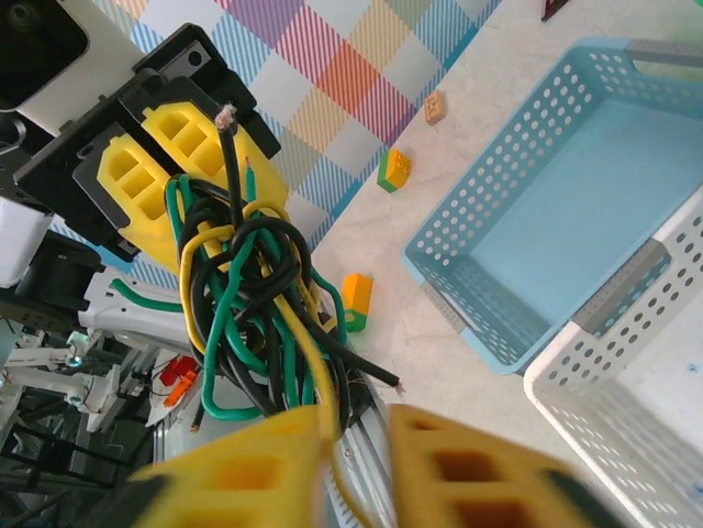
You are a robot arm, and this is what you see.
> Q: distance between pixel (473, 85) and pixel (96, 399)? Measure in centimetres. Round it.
Approximately 130 centimetres.
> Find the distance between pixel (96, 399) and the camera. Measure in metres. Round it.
Somewhere near 1.26 metres.
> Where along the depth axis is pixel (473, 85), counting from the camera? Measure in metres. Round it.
0.67 metres, roughly.
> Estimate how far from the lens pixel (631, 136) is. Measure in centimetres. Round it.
Its depth is about 43 centimetres.
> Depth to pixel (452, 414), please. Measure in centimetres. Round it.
46 centimetres or so.
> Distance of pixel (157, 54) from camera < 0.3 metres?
yes
